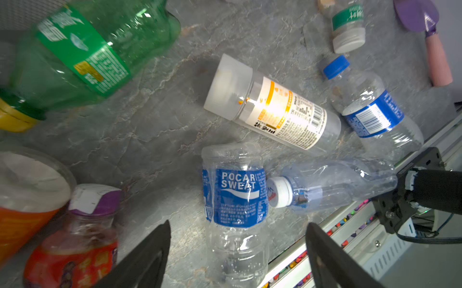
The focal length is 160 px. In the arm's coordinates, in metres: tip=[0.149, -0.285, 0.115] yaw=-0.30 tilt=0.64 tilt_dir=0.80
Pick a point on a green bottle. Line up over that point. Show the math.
Green bottle: at (82, 54)
Where the gripper would land: (214, 207)
Gap right in the image: about -0.099 m
Gap up in the image: about 0.112 m
Image right, in the arm's axes = (cos(yaw), sin(yaw)) = (cos(-0.30), sin(-0.30)) = (0.955, -0.296)
Image up, in the arm's axes = (-sin(yaw), cos(yaw)) = (0.296, 0.955)
Move = gap right * image right + gap up * image up = -0.099 * (0.955, -0.296) + 0.112 * (0.296, 0.955) = (-0.061, 0.136) m
Target = tip + move = (0.149, -0.285) + (-0.061, 0.136) = (0.088, -0.149) m
Distance to move = sqrt((-0.061)^2 + 0.136^2) = 0.149 m
Lined up before moving (within 0.02 m)? 0.149 >= 0.02, so no
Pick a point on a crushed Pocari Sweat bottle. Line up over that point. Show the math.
Crushed Pocari Sweat bottle: at (234, 199)
Where the gripper would land: (214, 207)
Gap right in the image: about 0.016 m
Gap up in the image: about 0.007 m
Image right, in the arm's axes = (cos(yaw), sin(yaw)) = (cos(-0.30), sin(-0.30)) = (0.955, -0.296)
Image up, in the arm's axes = (-sin(yaw), cos(yaw)) = (0.296, 0.955)
Move = gap right * image right + gap up * image up = 0.016 * (0.955, -0.296) + 0.007 * (0.296, 0.955) = (0.017, 0.002) m
Target = tip + move = (0.149, -0.285) + (0.017, 0.002) = (0.166, -0.283) m
Distance to move = sqrt(0.017^2 + 0.002^2) = 0.017 m
Lined up before moving (within 0.02 m)? 0.017 < 0.02, so yes
